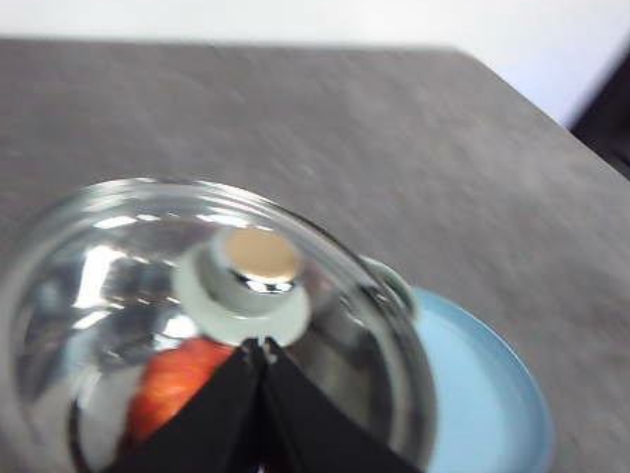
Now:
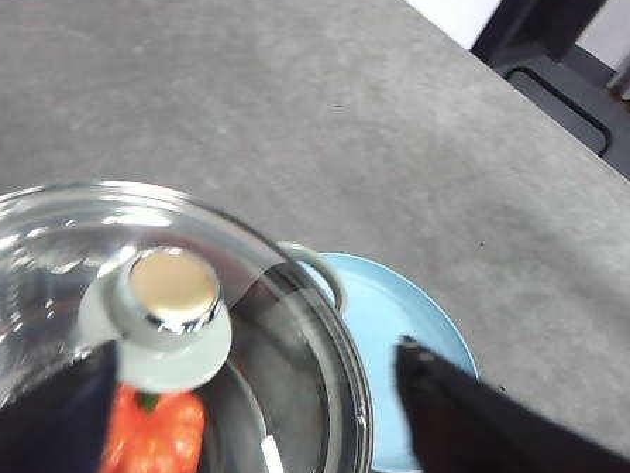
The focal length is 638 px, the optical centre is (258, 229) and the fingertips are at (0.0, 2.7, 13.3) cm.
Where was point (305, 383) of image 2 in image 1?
[366, 379]
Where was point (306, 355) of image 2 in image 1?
[370, 352]
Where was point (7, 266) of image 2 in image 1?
[115, 246]
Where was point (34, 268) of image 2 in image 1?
[135, 256]
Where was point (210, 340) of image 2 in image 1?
[288, 313]
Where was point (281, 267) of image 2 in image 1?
[355, 273]
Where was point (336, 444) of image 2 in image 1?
[396, 428]
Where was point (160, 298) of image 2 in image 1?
[248, 264]
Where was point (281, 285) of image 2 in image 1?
[352, 289]
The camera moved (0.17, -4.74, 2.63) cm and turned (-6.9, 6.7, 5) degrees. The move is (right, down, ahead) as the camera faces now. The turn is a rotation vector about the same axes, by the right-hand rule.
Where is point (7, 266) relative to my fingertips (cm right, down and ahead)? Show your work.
Same point in image 1: (115, 246)
Lens distortion: small
Without the rotation = (115, 246) rotated by (6.9, -6.7, -5) degrees = (32, 185)
Disparity in y = 185 − 266 = -81 px
Pixels from centre = 185 − 229 = -44 px
Depth = (focal length × move down − pixels from centre × move ahead) ÷ disparity = (638 × (-4.74) − (-44) × 2.63) ÷ (-81) = (-3024.12 − (-115.72)) ÷ (-81) = -2908.4 ÷ (-81) = 35.9 cm
Right of the camera = (x − centre x) × depth ÷ focal length = (7 − 258) × 35.9 ÷ 638 = -14.1 cm
Down from the camera = (y − centre y) × depth ÷ focal length = (266 − 229) × 35.9 ÷ 638 = 2.1 cm
From the fingertips = (right, down, depth) − fingertips = (-14.1, 2.1, 35.9) − (0.0, 2.7, 13.3) = (-14.1, -0.6, 22.6) cm
Would the fingertips close on that exact spot? no
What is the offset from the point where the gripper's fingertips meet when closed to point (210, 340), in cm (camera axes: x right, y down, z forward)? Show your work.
Same point in image 1: (288, 313)
Lens distortion: small
Without the rotation = (288, 313) rotated by (6.9, -6.7, -5) degrees = (217, 236)
Disparity in y = 236 − 340 = -104 px
Pixels from centre = 236 − 229 = 7 px
Depth = (focal length × move down − pixels from centre × move ahead) ÷ disparity = (638 × (-4.74) − 7 × 2.63) ÷ (-104) = (-3024.12 − 18.41) ÷ (-104) = -3042.53 ÷ (-104) = 29.3 cm
Right of the camera = (x − centre x) × depth ÷ focal length = (210 − 258) × 29.3 ÷ 638 = -2.2 cm
Down from the camera = (y − centre y) × depth ÷ focal length = (340 − 229) × 29.3 ÷ 638 = 5.1 cm
From the fingertips = (right, down, depth) − fingertips = (-2.2, 5.1, 29.3) − (0.0, 2.7, 13.3) = (-2.2, 2.4, 16.0) cm
Would the fingertips close on that exact spot? no
